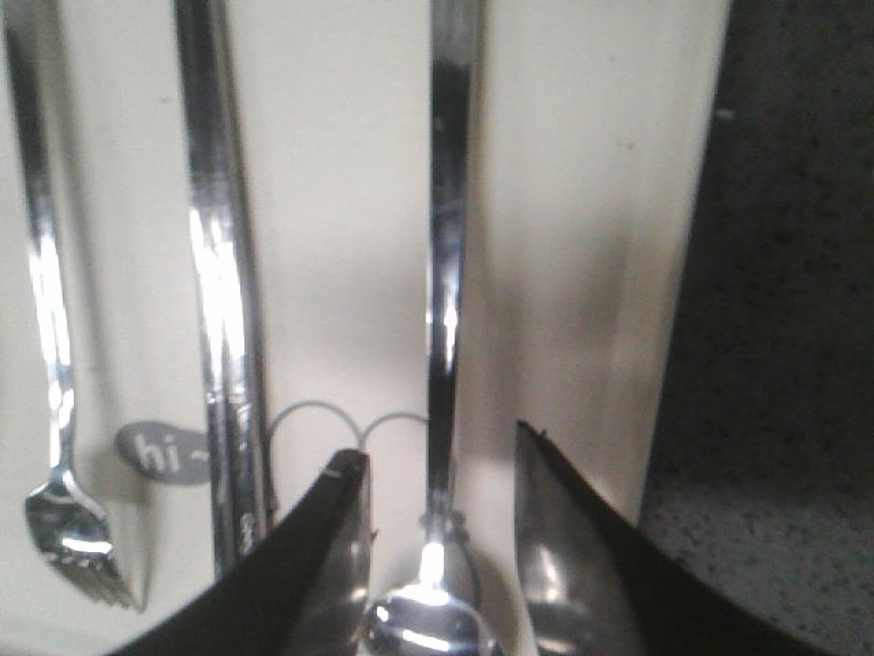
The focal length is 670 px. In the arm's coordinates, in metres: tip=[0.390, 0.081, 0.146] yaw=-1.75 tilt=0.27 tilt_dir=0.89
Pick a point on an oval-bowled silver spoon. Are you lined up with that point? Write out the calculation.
Oval-bowled silver spoon: at (417, 621)
Where the gripper would land: (484, 422)
Offset right in the picture ≈ -0.019 m
Offset up in the picture ≈ -0.054 m
Picture right, in the arm's axes = (cos(yaw), sin(yaw)) = (cos(-1.75), sin(-1.75)) = (-0.178, -0.984)
Picture up, in the arm's axes = (-sin(yaw), cos(yaw)) = (0.984, -0.178)
Move = offset right · picture right + offset up · picture up = -0.019 · (-0.178, -0.984) + (-0.054) · (0.984, -0.178) = (-0.050, 0.028) m
New position = tip + move = (0.390, 0.081) + (-0.050, 0.028) = (0.340, 0.109) m
Distance to move = √((-0.050)² + 0.028²) = 0.057 m
Lined up (within 0.02 m)? 0.057 ≥ 0.02, so no
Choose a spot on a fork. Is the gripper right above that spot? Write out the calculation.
Fork: at (68, 525)
Where the gripper would land: (484, 422)
Offset right in the picture ≈ -0.103 m
Offset up in the picture ≈ -0.030 m
Picture right, in the arm's axes = (cos(yaw), sin(yaw)) = (cos(-1.75), sin(-1.75)) = (-0.178, -0.984)
Picture up, in the arm's axes = (-sin(yaw), cos(yaw)) = (0.984, -0.178)
Move = offset right · picture right + offset up · picture up = -0.103 · (-0.178, -0.984) + (-0.030) · (0.984, -0.178) = (-0.011, 0.107) m
New position = tip + move = (0.390, 0.081) + (-0.011, 0.107) = (0.379, 0.188) m
Distance to move = √((-0.011)² + 0.107²) = 0.108 m
Lined up (within 0.02 m)? 0.108 ≥ 0.02, so no
